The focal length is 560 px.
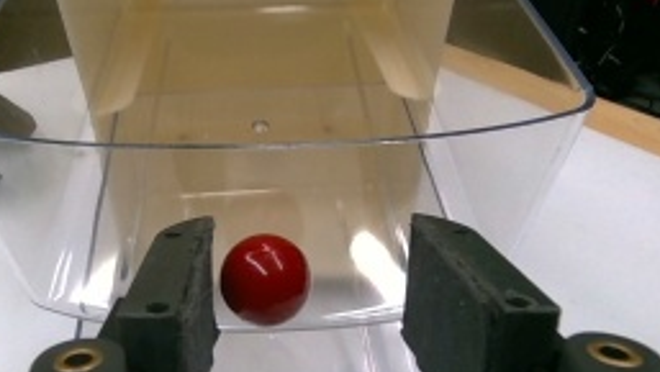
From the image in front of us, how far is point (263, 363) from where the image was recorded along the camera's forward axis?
23.3 centimetres

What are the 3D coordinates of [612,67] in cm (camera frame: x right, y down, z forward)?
(90.7, -38.0, 195.2)

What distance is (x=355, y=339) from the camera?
0.812ft

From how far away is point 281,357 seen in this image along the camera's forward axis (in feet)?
0.775

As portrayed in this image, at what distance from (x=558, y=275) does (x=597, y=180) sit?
0.327 ft

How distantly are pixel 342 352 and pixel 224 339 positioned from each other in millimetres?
52

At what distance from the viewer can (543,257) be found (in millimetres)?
299

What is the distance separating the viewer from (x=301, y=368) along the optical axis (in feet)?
0.764

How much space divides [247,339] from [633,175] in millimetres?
264

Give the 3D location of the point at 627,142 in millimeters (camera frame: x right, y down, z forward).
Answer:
(216, -31, 438)

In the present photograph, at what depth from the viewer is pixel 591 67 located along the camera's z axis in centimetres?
193.5

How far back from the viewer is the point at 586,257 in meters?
0.301

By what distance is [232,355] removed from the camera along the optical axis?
0.235m

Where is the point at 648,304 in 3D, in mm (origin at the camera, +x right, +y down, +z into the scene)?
(147, 56, 276)

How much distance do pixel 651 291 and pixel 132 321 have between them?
28.1cm

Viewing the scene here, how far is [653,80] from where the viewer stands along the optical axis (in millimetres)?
2004

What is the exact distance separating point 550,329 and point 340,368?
17.4 cm
